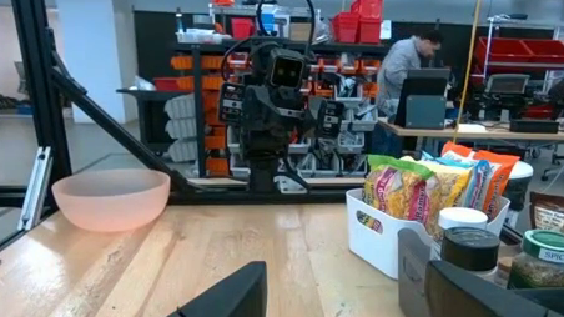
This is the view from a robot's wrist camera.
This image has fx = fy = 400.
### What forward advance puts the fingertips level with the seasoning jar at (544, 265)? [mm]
200

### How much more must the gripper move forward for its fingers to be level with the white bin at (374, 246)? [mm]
368

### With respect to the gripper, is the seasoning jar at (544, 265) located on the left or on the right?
right

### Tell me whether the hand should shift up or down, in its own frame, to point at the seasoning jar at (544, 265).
down

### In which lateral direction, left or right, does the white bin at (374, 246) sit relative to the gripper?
right

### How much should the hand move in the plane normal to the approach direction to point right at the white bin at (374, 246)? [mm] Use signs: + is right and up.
(74, -172)

